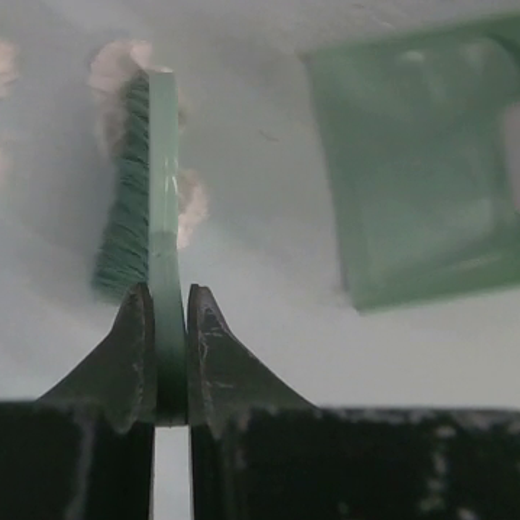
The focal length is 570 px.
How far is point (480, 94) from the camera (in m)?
0.296
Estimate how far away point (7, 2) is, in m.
0.280
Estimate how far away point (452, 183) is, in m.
0.303
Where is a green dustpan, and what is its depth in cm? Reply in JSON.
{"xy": [407, 106], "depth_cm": 29.5}
